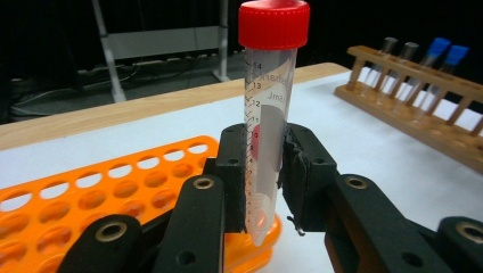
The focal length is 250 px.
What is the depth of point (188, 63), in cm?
213.1
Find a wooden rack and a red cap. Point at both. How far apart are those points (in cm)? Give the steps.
Wooden rack: pixel (457, 141), depth ~ 32.9 cm
Red cap: pixel (272, 19), depth ~ 6.4 cm
Difference across the image ~ 28.3 cm
Depth difference = 32.9 - 6.4 = 26.5 cm
Total distance = sqrt(difference across the image**2 + depth difference**2) = sqrt(28.3**2 + 26.5**2) = 38.8 cm
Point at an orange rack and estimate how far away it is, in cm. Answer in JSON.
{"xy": [128, 184], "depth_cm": 18.9}
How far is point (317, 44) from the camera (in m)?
1.339
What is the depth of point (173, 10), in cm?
172.3
